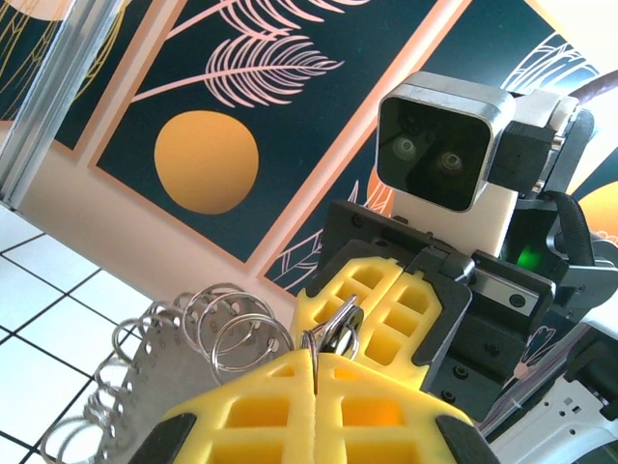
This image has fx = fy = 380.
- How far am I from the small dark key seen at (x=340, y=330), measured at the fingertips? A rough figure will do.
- 0.02 metres.
